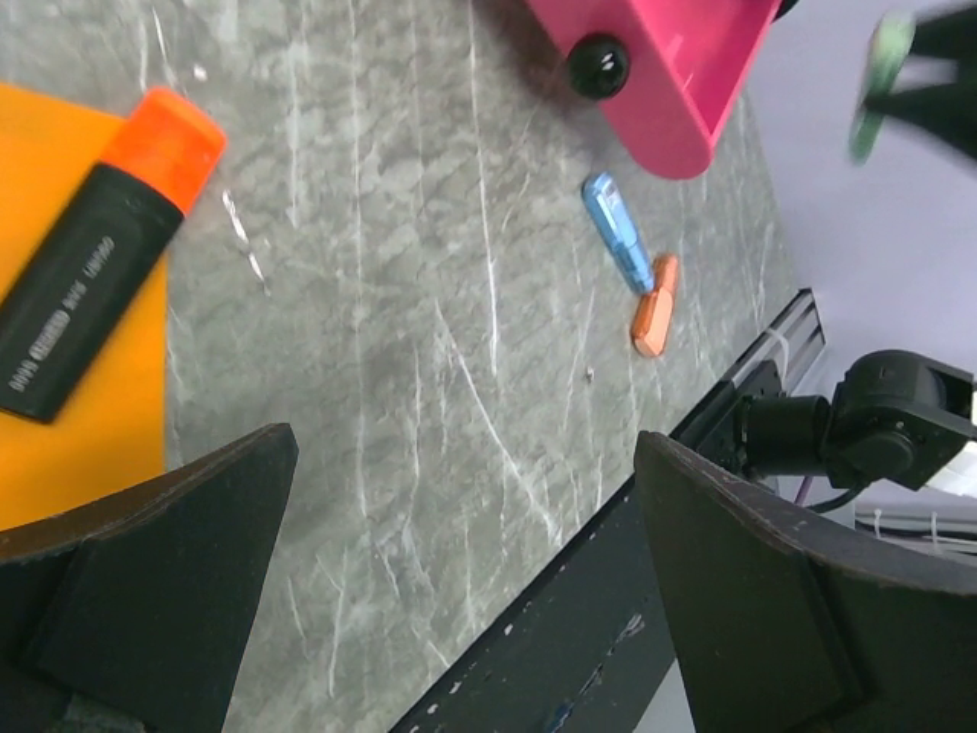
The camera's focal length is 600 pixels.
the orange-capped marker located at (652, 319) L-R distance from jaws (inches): 4.4 right
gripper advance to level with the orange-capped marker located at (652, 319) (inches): 7.7
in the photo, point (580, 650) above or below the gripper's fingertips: below
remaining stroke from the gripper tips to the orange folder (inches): 0.4
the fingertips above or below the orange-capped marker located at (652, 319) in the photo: below
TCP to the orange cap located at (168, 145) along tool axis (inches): 3.4
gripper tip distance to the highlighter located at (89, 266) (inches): 4.5
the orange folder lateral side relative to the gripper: left
